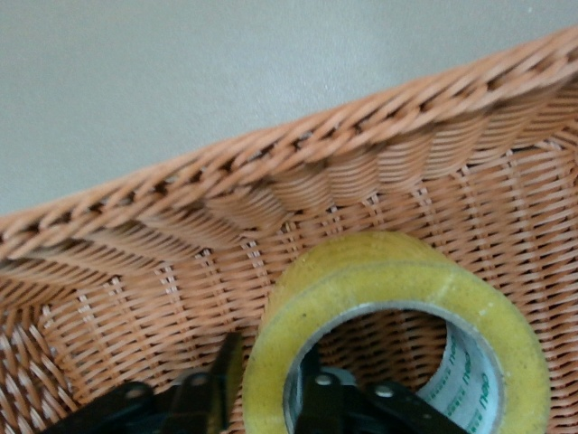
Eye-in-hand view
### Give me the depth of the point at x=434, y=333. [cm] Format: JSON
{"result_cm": 17.4}

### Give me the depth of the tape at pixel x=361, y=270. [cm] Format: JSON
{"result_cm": 11.7}

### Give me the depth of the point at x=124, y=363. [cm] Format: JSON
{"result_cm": 18.0}

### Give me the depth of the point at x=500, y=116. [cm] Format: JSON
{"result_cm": 12.3}

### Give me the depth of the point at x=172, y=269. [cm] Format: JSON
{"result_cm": 17.3}

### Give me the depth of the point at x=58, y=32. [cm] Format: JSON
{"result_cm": 16.4}

